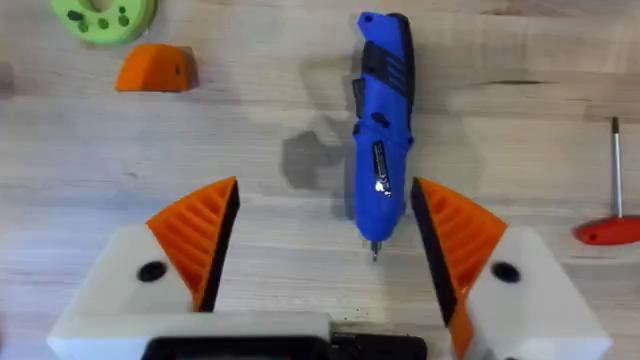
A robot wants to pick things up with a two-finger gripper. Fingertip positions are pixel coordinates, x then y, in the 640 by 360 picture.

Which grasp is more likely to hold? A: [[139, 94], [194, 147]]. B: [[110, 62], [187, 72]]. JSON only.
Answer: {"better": "B", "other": "finger_hits_object"}

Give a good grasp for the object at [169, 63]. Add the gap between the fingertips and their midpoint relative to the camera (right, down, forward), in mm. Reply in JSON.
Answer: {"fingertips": [[121, 40], [179, 95]], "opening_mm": 60, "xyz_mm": [-139, -85, 293]}

